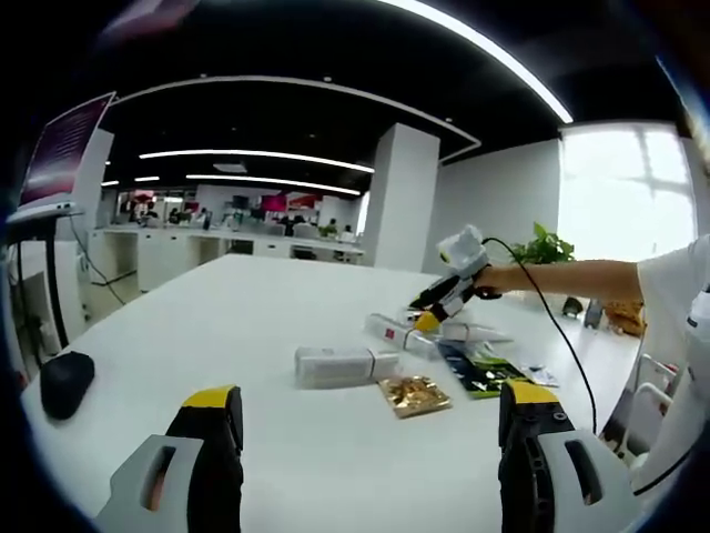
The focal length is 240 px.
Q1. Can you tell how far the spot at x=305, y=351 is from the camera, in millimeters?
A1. 229

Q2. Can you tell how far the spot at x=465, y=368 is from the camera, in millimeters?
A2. 285

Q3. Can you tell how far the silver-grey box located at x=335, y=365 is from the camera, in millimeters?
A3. 226

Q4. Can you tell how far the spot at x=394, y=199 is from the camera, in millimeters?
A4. 2875

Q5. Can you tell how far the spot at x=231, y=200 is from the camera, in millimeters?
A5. 4614

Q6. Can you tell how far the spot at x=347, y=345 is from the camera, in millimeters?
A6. 320

